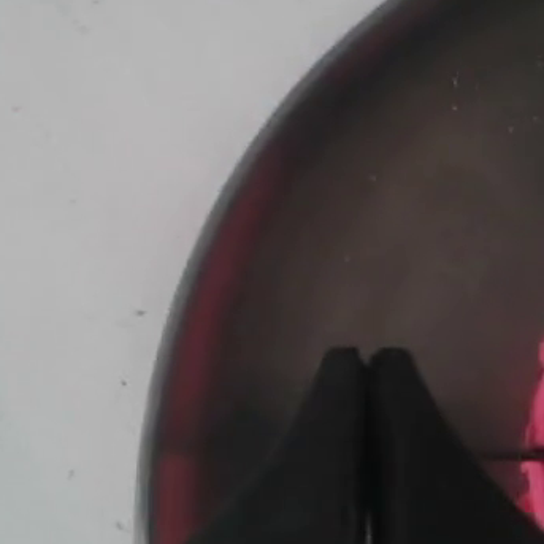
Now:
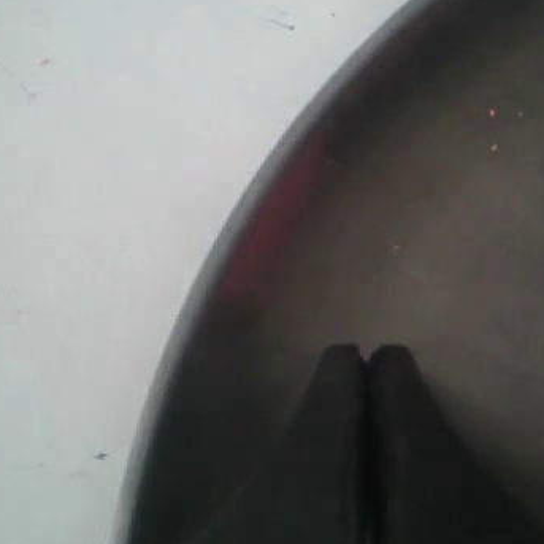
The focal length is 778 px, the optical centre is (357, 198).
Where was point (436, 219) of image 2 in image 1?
[411, 155]
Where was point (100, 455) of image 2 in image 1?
[139, 312]
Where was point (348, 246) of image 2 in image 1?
[342, 170]
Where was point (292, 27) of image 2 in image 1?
out of view
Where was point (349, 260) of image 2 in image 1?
[342, 181]
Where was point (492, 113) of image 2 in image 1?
[455, 82]
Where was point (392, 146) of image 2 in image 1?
[381, 97]
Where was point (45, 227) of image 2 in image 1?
[97, 137]
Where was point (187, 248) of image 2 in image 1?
[213, 163]
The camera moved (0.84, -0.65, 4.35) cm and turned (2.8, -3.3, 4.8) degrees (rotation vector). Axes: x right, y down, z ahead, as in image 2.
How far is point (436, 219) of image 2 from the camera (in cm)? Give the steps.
Match in image 1: (411, 155)
Lens distortion: small
With the camera's turn undone = (411, 155) rotated by (-2.8, 3.3, -4.8) degrees = (454, 187)
Disparity in y = 187 − 219 = -32 px
Pixels from centre = 187 − 198 = -11 px
Depth = (focal length × move down − pixels from centre × move ahead) ÷ disparity = (778 × (-0.65) − (-11) × 4.35) ÷ (-32) = (-505.7 − (-47.85)) ÷ (-32) = -457.85 ÷ (-32) = 14.3 cm
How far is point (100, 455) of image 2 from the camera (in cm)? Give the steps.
Match in image 1: (139, 312)
Lens distortion: small
With the camera's turn undone = (139, 312) rotated by (-2.8, 3.3, -4.8) degrees = (197, 365)
Disparity in x = 197 − 100 = 97 px
Pixels from centre = 197 − 357 = -160 px
Depth = (focal length × move right − pixels from centre × move ahead) ÷ disparity = (778 × 0.84 − (-160) × 4.35) ÷ 97 = (653.52 − (-696)) ÷ 97 = 1349.52 ÷ 97 = 13.9 cm
